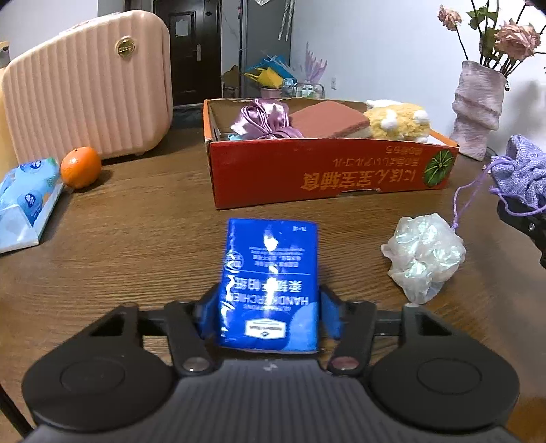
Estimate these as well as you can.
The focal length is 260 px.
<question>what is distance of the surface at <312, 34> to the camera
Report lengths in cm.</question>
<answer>around 177.5 centimeters</answer>
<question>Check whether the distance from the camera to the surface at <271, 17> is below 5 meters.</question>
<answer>yes</answer>
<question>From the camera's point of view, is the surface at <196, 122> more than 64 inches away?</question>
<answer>no</answer>
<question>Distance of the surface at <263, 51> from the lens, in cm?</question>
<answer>around 234.3 centimeters</answer>
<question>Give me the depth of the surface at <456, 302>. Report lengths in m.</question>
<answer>around 0.163 meters</answer>
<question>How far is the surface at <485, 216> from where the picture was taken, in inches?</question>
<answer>around 10.6 inches</answer>
